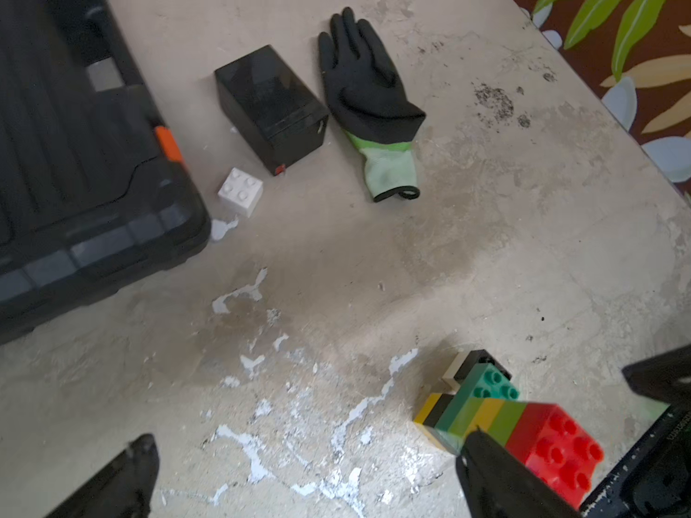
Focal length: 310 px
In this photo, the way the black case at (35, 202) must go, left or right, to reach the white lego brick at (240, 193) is right.
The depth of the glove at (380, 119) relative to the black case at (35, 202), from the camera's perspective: farther.
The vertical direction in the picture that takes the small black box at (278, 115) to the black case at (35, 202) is down.
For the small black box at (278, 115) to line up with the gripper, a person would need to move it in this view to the right.
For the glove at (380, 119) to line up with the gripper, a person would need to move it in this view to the left.
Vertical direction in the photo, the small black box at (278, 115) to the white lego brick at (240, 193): down.
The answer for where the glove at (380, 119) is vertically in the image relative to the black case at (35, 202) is up.
